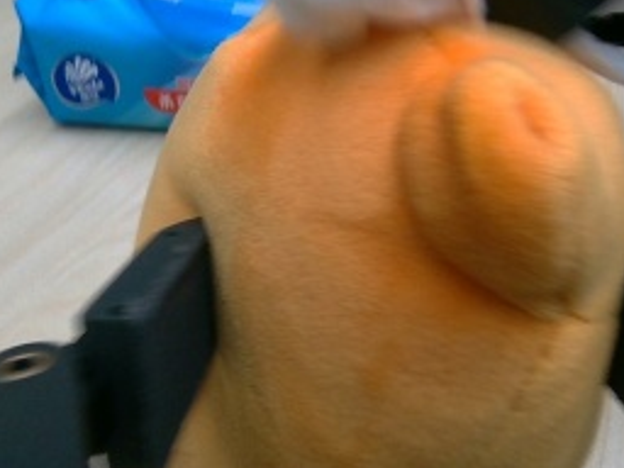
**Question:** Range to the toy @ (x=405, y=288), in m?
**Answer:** 0.067

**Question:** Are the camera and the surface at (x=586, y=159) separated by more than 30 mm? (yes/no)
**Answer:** Yes

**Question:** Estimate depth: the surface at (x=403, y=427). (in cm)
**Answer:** 6.8

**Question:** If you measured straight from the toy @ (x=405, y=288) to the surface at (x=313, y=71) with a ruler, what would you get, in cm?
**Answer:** 4.6

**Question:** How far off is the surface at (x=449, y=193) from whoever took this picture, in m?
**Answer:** 0.066

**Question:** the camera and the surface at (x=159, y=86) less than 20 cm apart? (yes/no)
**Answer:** No

